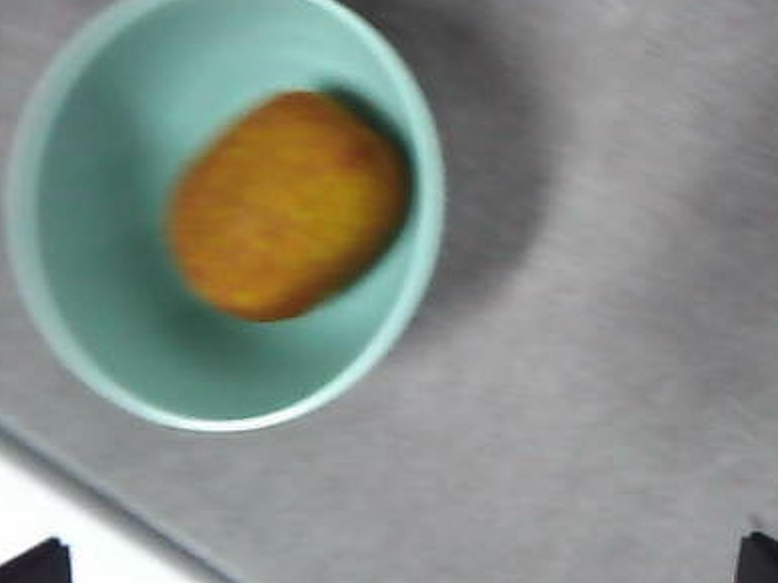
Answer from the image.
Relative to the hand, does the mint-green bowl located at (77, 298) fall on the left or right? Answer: left
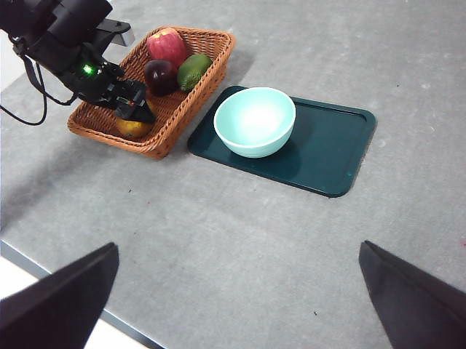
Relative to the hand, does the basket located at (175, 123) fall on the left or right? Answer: left
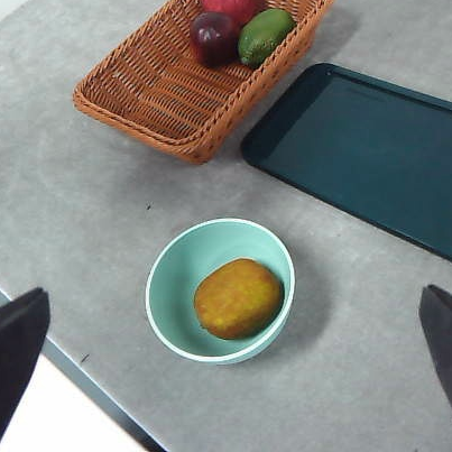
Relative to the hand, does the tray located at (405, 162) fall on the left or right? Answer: right
